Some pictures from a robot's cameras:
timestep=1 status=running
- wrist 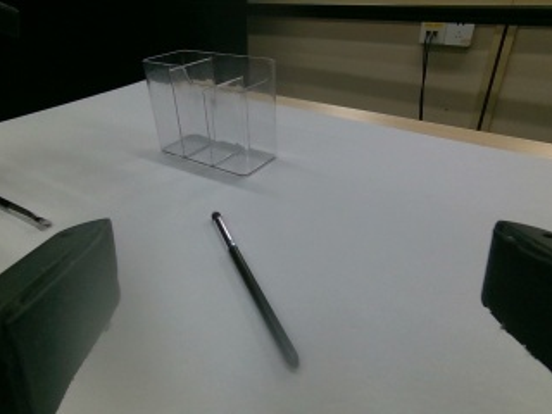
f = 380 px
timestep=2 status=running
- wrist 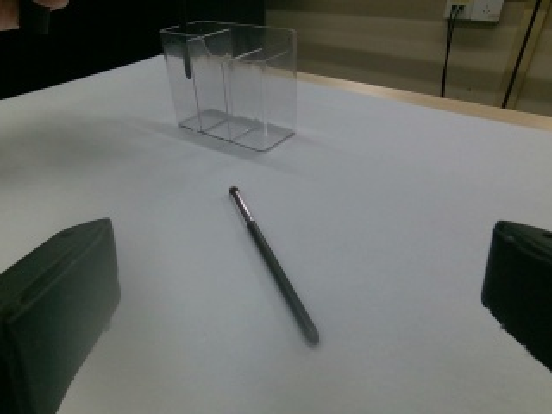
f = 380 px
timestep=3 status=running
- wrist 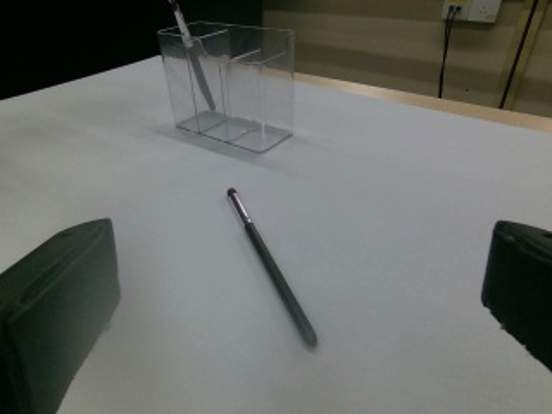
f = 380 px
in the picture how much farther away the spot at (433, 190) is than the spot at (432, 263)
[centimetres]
6.6 centimetres

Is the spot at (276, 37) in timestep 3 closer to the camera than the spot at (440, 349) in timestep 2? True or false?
false

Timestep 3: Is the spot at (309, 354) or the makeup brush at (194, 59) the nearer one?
the spot at (309, 354)

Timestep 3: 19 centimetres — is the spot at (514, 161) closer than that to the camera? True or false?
false

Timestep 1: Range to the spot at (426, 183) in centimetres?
34.6 centimetres

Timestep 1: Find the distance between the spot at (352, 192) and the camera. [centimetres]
33.7 centimetres

